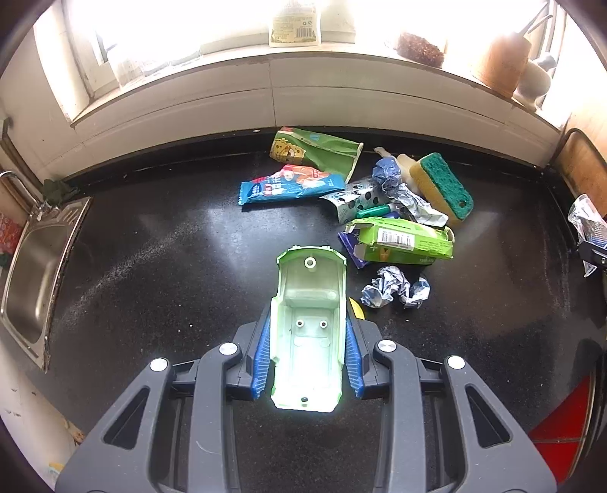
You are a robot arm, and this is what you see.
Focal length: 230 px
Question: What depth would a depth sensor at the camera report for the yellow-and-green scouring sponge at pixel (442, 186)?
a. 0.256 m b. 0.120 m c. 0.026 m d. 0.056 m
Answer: a

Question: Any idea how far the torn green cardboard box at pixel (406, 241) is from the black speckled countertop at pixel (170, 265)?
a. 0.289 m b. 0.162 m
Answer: a

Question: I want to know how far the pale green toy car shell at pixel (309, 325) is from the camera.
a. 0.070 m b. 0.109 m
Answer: b

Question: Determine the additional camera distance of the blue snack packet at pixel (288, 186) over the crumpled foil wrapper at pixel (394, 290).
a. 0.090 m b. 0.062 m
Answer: a

